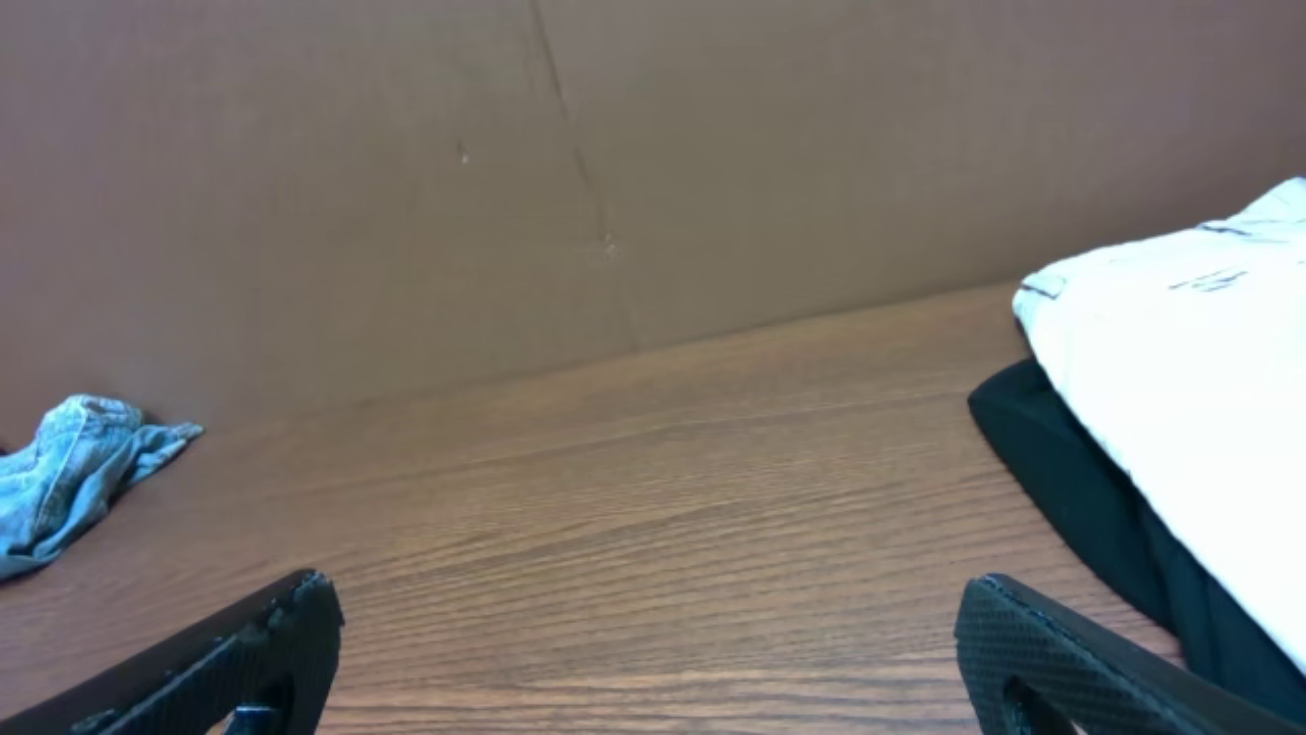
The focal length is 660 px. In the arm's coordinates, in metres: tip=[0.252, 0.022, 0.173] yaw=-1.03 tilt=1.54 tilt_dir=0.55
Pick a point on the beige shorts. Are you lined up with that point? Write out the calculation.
Beige shorts: at (1204, 307)
Spot straight below the gripper: below the picture
Error right in the picture ≈ 0.300 m
Error up in the picture ≈ 0.297 m
Picture right, in the arm's axes = (cos(yaw), sin(yaw)) = (cos(-1.03), sin(-1.03)) = (0.515, -0.857)
Picture up, in the arm's axes = (-sin(yaw), cos(yaw)) = (0.857, 0.515)
Move = error right · picture right + error up · picture up = 0.300 · (0.515, -0.857) + 0.297 · (0.857, 0.515) = (0.409, -0.104) m
Target = tip + move = (0.252, 0.022) + (0.409, -0.104) = (0.661, -0.082) m
Length of the move = √(0.409² + (-0.104)²) = 0.422 m
Lined up (within 0.02 m)? 0.422 ≥ 0.02, so no
